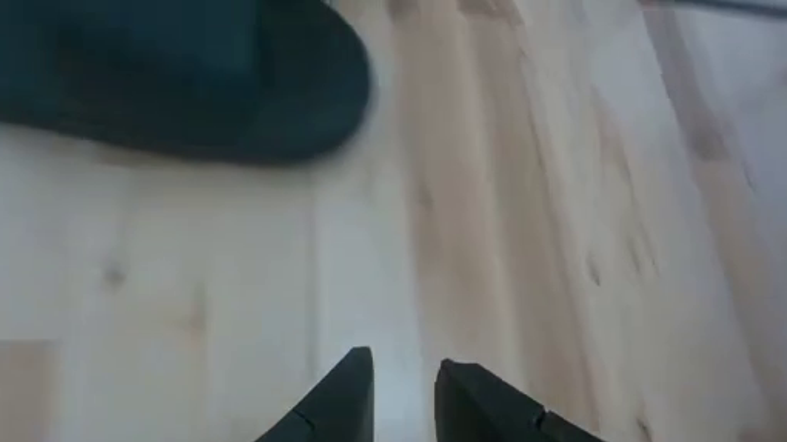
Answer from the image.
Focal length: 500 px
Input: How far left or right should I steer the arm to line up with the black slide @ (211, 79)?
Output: 6.3 cm to the left
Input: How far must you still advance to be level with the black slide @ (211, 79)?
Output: approx. 9.8 cm
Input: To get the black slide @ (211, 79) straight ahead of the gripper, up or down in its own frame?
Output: up
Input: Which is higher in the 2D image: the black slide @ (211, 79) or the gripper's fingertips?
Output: the black slide @ (211, 79)
